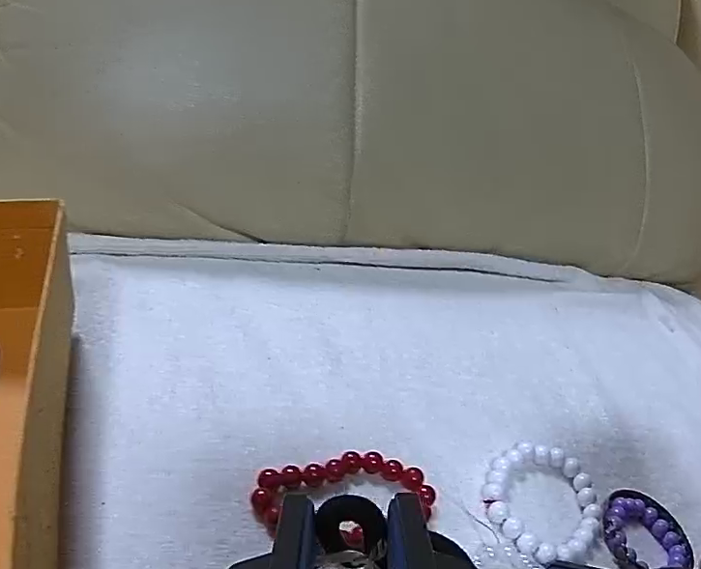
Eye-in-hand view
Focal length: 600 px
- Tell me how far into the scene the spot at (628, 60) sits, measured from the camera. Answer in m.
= 0.470
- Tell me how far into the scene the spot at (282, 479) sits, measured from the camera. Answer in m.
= 0.219
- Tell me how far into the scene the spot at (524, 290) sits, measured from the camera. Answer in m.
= 0.410
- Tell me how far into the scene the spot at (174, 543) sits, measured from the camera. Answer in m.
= 0.191
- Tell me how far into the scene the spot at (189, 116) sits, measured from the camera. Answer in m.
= 0.342
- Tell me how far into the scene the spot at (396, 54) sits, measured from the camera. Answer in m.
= 0.372
